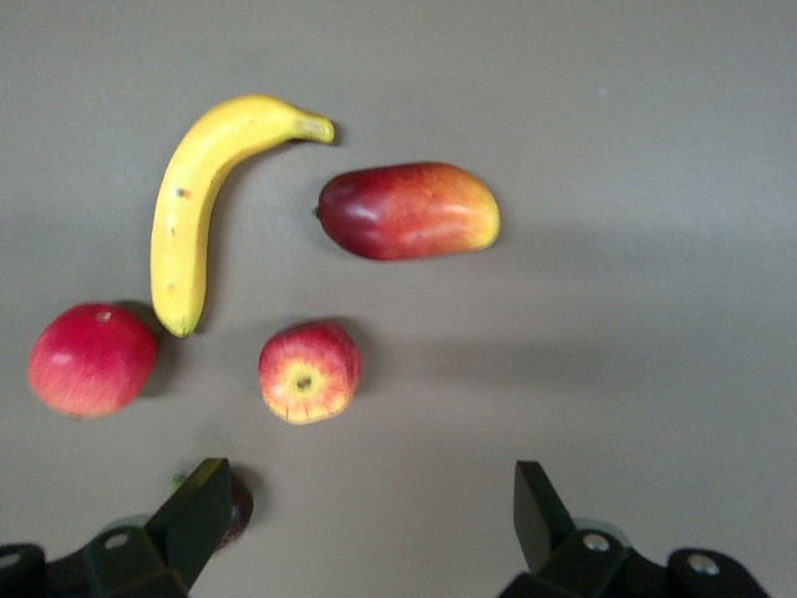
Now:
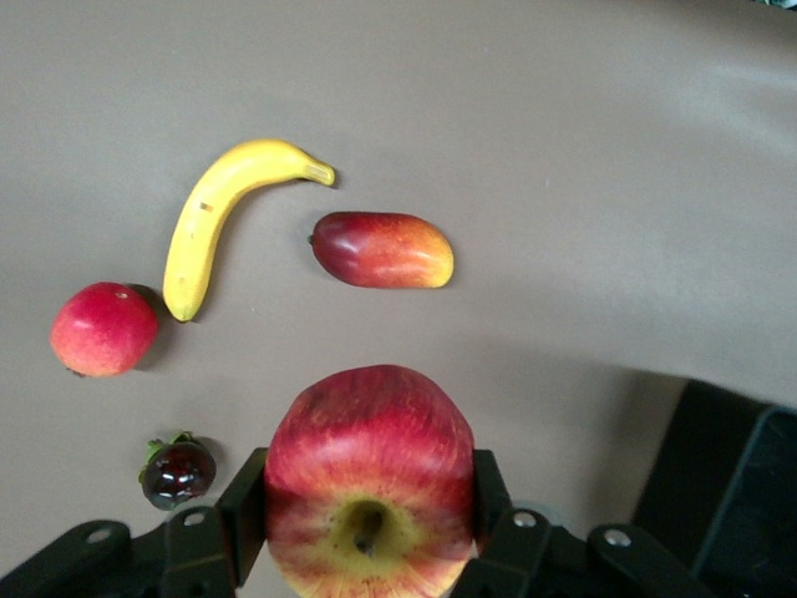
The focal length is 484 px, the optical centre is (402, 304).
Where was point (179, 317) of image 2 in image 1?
[178, 330]
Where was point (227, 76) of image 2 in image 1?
[182, 26]
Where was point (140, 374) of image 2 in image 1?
[148, 403]
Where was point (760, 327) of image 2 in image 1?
out of view
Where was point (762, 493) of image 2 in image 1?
out of view
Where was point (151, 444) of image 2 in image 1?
[175, 477]
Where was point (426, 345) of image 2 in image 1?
[477, 320]
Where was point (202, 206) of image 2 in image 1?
[178, 192]
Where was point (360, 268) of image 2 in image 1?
[384, 238]
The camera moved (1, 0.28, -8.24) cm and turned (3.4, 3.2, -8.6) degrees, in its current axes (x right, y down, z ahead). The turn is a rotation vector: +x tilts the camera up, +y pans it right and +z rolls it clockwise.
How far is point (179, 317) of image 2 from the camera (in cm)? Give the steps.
In image 1: (178, 330)
Lens distortion: small
Corrected for the turn = (178, 330) rotated by (-3.4, -3.2, 8.6) degrees = (140, 323)
Disparity in x = 140 − 179 = -39 px
Pixels from centre = 140 − 402 = -262 px
Depth = (focal length × move right − pixels from centre × move ahead) ÷ disparity = (484 × 1 − (-262) × (-8.24)) ÷ (-39) = (484 − 2158.88) ÷ (-39) = -1674.88 ÷ (-39) = 42.9 cm
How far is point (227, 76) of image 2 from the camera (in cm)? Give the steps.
In image 1: (182, 26)
Lens distortion: small
Corrected for the turn = (182, 26) rotated by (-3.4, -3.2, 8.6) degrees = (199, 26)
Disparity in y = 26 − 76 = -50 px
Pixels from centre = 26 − 304 = -278 px
Depth = (focal length × move down − pixels from centre × move ahead) ÷ disparity = (484 × 0.28 − (-278) × (-8.24)) ÷ (-50) = (135.52 − 2290.72) ÷ (-50) = -2155.2 ÷ (-50) = 43.1 cm
